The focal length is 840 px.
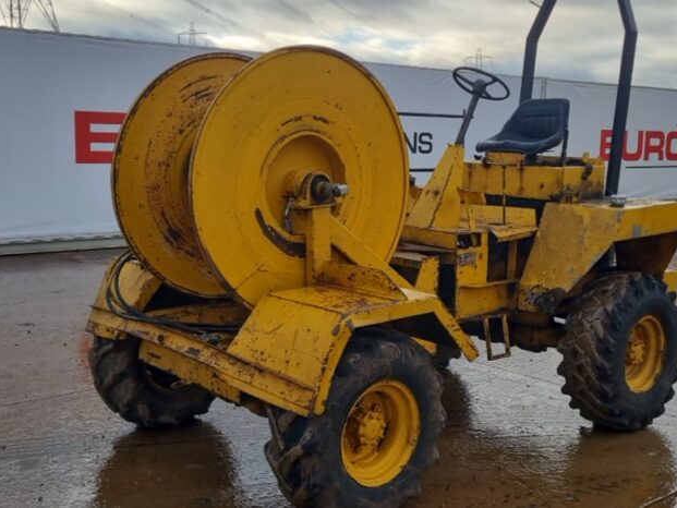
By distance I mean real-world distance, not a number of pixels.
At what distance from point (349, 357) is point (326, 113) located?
1.12 meters

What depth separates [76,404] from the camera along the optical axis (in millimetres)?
4921

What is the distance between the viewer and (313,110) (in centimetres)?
369

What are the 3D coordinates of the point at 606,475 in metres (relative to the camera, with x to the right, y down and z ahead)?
(1.31, 1.08, 4.15)

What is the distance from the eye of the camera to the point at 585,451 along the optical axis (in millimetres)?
4459

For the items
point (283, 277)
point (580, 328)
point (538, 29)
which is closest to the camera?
point (283, 277)

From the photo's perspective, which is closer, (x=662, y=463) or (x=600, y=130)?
(x=662, y=463)

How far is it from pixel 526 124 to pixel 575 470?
2.14 meters

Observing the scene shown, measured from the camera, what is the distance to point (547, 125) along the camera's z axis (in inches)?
200

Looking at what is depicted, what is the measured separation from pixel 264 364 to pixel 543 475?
1.66 meters

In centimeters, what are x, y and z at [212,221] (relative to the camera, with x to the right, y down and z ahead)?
(-51, -13, 340)

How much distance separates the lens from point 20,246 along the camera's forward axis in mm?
10128

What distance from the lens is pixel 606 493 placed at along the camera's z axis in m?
3.96

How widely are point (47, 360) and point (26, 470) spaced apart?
1.94 metres

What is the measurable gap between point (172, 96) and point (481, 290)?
6.48ft

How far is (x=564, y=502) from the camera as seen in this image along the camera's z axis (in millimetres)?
3846

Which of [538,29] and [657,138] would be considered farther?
[657,138]

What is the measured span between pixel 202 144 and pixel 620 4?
3014 mm

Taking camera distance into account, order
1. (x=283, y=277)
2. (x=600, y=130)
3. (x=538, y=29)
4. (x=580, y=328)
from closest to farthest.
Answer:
(x=283, y=277) < (x=580, y=328) < (x=538, y=29) < (x=600, y=130)

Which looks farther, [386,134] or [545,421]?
[545,421]

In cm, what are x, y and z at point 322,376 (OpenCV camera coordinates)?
(-6, 46, 315)

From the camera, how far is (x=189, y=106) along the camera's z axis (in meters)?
3.92

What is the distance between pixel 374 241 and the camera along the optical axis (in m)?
4.07
